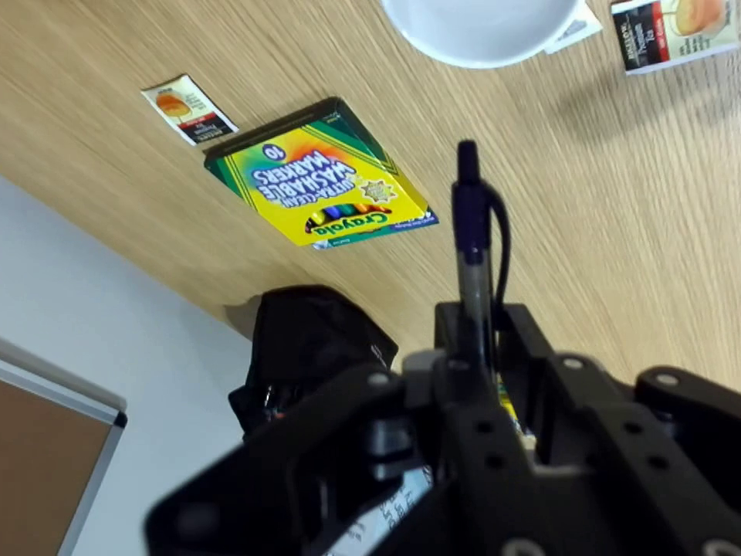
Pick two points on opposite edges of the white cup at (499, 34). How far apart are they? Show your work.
Actual size ≈ 7.6 cm
Edge pixels: (401, 34), (561, 34)
Apparent size = 561 - 401 = 160 px
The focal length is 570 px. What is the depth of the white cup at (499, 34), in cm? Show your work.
Depth = focal length × actual size / apparent size = 570 × 7.6 / 160 = 27.1 cm
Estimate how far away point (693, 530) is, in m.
0.073
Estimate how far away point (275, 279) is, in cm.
72.2
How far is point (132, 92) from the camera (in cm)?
47.5
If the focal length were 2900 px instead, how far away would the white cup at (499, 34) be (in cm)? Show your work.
Depth = focal length × actual size / apparent size = 2900 × 7.6 / 160 = 137.8 cm
